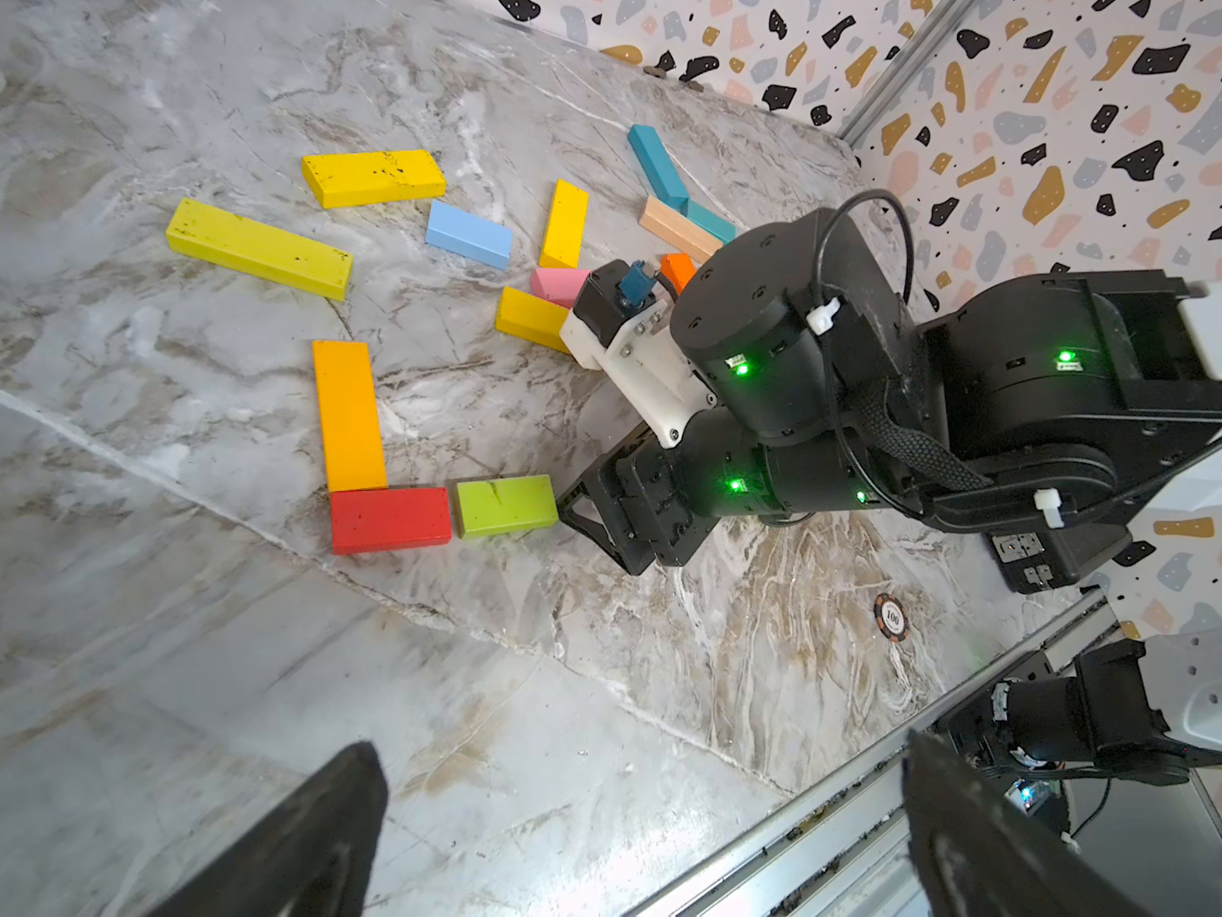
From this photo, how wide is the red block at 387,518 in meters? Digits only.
0.032

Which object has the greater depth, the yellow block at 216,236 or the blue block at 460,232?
blue block

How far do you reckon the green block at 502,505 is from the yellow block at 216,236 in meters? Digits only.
0.220

